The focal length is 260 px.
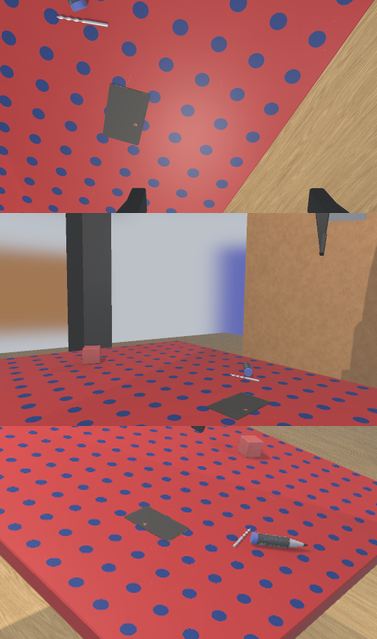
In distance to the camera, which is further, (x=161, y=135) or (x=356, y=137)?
(x=356, y=137)

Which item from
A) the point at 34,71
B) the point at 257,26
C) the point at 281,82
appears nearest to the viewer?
the point at 257,26

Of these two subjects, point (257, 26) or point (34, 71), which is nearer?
point (257, 26)

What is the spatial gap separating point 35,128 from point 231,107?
28.6 cm

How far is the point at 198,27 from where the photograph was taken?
0.287 metres

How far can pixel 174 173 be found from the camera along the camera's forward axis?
0.390m

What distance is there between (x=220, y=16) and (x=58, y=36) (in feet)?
0.636

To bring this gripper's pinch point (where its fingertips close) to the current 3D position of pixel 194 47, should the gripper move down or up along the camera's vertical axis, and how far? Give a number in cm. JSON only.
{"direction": "up", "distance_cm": 10.8}

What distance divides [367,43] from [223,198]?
920 millimetres

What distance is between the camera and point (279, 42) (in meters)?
0.286

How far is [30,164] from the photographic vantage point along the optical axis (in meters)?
0.412

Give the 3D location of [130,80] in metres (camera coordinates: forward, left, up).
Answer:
(0.326, 0.073, 0.033)

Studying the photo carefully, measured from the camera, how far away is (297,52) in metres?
0.289

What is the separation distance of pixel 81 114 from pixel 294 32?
11.51 inches

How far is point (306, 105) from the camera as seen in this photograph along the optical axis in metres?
1.103

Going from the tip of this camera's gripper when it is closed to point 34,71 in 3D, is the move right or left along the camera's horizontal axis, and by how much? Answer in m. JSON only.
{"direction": "left", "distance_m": 0.217}

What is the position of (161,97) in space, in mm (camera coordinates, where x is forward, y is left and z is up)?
(332, 36, 12)

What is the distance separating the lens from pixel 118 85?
0.330 meters

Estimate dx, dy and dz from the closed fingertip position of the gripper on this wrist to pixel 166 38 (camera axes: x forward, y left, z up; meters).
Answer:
(0.189, 0.041, 0.118)

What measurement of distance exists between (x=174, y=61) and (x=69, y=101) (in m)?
0.159

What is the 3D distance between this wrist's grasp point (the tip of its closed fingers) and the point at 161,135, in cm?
25.9

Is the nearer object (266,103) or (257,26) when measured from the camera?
(257,26)

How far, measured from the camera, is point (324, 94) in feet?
3.524

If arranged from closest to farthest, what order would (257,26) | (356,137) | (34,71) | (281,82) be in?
(257,26) → (281,82) → (34,71) → (356,137)

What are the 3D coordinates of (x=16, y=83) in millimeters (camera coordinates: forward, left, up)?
(344, 232, 31)

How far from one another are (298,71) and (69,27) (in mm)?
274

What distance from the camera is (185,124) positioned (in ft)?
1.142
